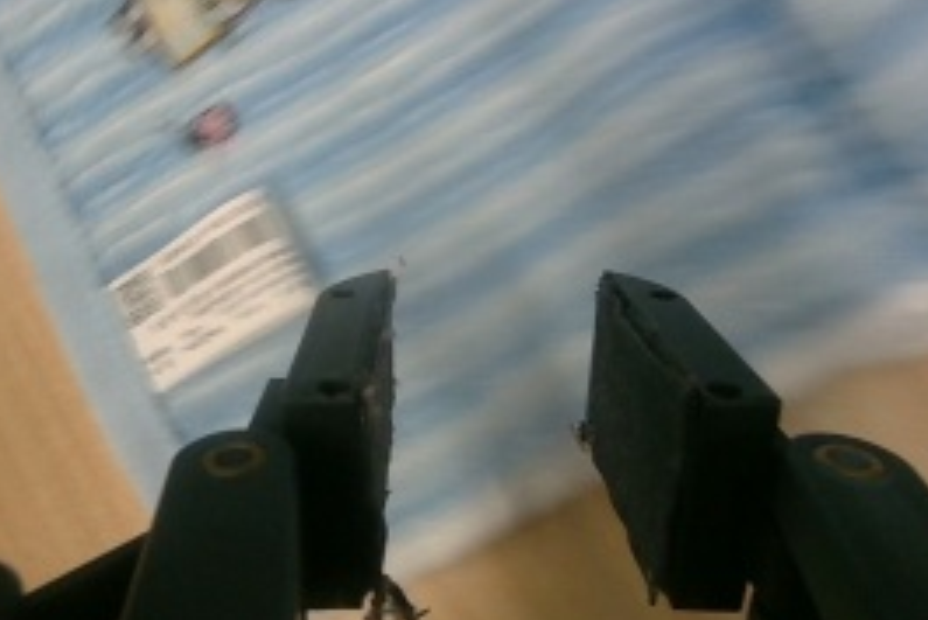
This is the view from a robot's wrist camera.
Looking at the white label, how wide is it?
A. 2.8 cm B. 0.8 cm C. 1.5 cm
Answer:
A
Can you estimate how long the white label is?
A. 4.0 cm B. 6.9 cm C. 2.3 cm D. 11.9 cm
Answer:
A
depth from camera for the white label
A. 23.1 cm B. 16.1 cm C. 33.1 cm
Answer:
B
